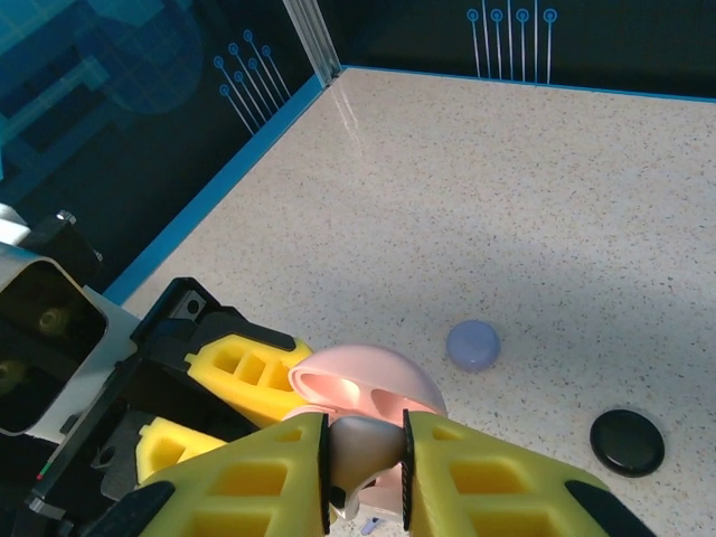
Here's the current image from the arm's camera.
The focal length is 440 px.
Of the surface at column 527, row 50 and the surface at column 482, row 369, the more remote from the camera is the surface at column 527, row 50.
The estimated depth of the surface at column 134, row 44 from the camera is sixty-one centimetres.
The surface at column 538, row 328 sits forty-two centimetres from the camera.
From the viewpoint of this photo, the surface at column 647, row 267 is forty-two centimetres away.
